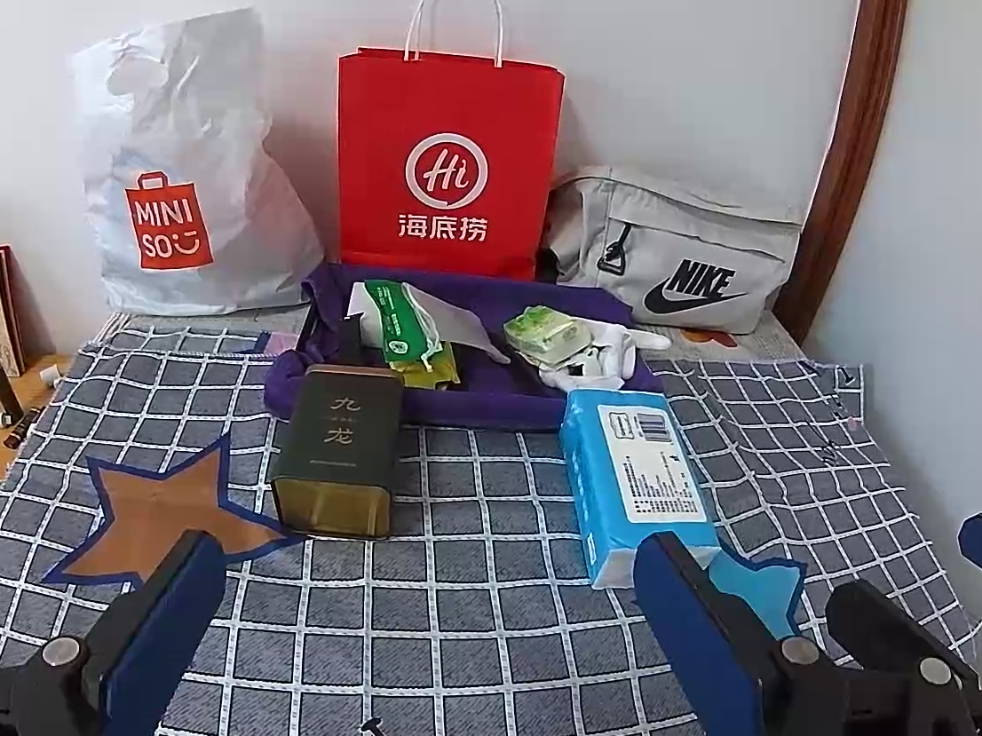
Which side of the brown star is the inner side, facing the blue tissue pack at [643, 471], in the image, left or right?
Right
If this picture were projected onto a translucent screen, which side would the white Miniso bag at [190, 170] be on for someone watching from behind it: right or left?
Right
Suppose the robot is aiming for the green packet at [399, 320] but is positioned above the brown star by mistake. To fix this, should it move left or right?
Right
